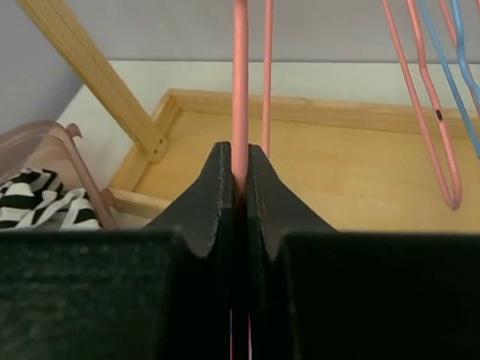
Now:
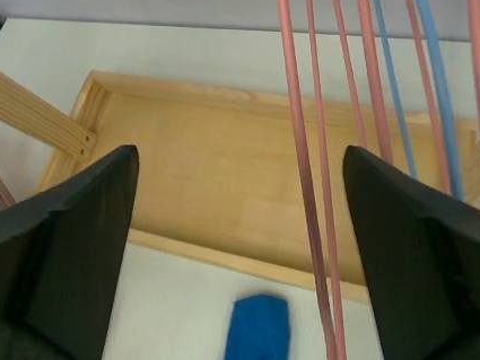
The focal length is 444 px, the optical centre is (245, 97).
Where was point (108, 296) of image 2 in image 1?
on the gripper
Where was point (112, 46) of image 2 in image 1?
[187, 78]
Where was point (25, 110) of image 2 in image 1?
[119, 94]
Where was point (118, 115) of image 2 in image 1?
[188, 127]
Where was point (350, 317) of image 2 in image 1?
hidden
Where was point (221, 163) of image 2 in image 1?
[279, 162]
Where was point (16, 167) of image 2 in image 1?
[96, 169]
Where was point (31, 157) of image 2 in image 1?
[109, 161]
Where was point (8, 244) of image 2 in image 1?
on the gripper
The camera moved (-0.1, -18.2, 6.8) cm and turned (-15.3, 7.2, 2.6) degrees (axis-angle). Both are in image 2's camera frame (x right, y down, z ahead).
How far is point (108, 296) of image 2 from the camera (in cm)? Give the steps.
Match in image 1: it moves with the camera, so can't triangulate
Estimated depth ~ 12.0 cm
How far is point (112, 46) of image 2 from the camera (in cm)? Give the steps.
Match in image 1: (187, 78)
Lens distortion: small
With the camera's turn undone = (187, 78) rotated by (15.3, -7.2, -2.6) degrees = (121, -43)
Shift in y = -43 - 46 = -89 px
Pixels from centre = -43 - 97 = -140 px
Depth = (focal length * move down - pixels from centre * move ahead) / shift = (444 * (-18.2) - (-140) * 6.8) / (-89) = (-8080.8 - (-952)) / (-89) = -7128.8 / (-89) = 80.1 cm
